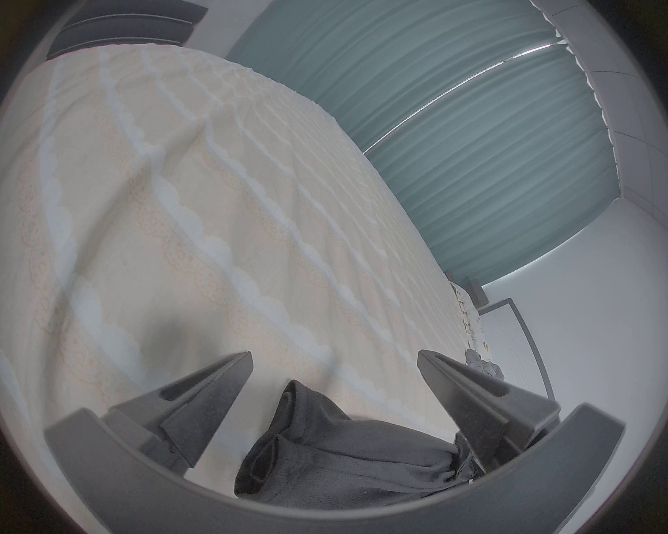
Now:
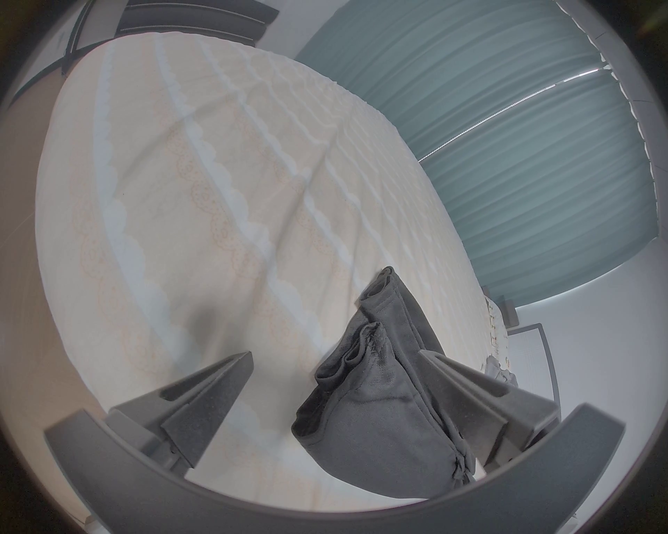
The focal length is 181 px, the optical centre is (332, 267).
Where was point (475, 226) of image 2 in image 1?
[430, 212]
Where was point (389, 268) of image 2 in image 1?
[297, 381]
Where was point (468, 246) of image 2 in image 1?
[426, 234]
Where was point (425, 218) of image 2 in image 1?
[374, 222]
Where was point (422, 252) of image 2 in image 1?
[374, 280]
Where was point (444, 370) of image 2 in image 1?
on the gripper
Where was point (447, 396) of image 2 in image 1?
on the gripper
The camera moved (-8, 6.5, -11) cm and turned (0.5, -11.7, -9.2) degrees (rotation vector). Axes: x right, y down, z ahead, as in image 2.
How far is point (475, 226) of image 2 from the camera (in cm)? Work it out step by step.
Match in image 1: (430, 212)
Lens distortion: too large to triangulate
Depth ~ 125.5 cm
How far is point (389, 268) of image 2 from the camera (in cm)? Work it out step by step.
Match in image 1: (297, 381)
Lens distortion: too large to triangulate
Depth ~ 20.9 cm
